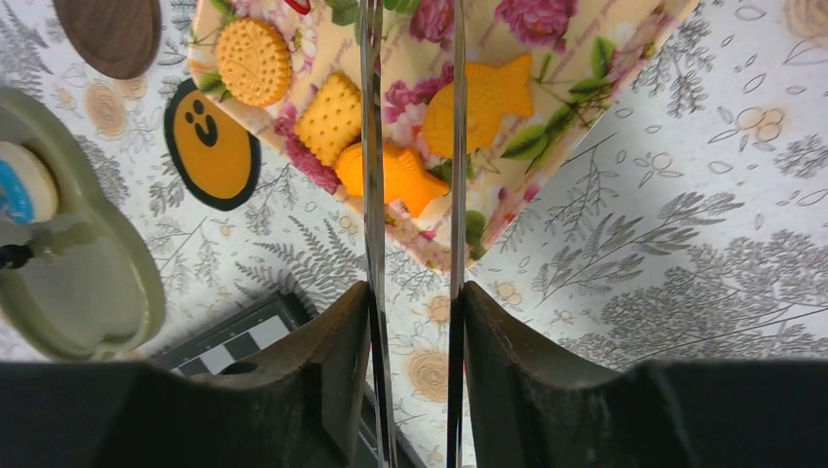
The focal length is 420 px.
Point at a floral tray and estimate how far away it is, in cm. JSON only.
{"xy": [591, 39], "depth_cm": 18.6}
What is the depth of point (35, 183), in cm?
34.1
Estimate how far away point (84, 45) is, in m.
0.289
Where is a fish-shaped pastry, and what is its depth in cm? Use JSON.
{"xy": [498, 88], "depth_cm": 19.5}
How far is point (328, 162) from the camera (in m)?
0.248
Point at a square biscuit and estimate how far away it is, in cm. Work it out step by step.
Location: (329, 126)
Endpoints: (312, 101), (355, 138)
Size in pixels = sqrt((355 - 312)**2 + (138 - 101)**2) = 57 px
Actual size ~ 3.2 cm
Distance = focal length * actual size / size in pixels = 420 * 3.2 / 57 = 23.6 cm
